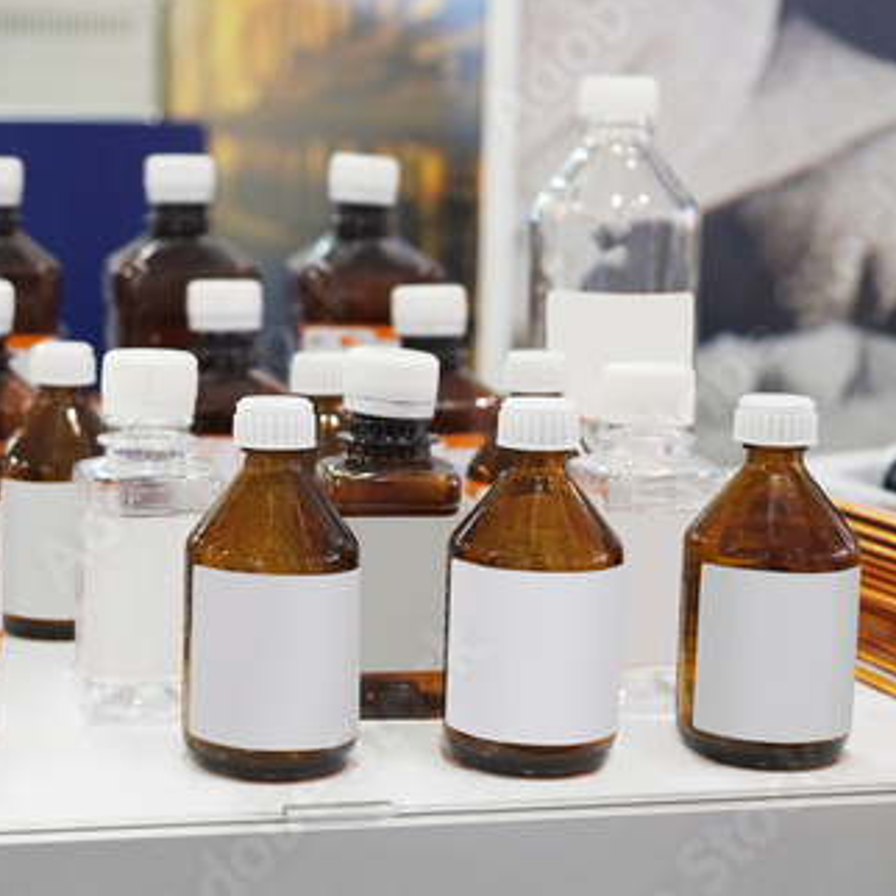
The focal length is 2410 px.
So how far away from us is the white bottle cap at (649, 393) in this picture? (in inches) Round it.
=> 30in
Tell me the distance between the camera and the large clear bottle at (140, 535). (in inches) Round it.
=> 30in
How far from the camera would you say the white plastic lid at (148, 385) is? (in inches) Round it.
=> 29in
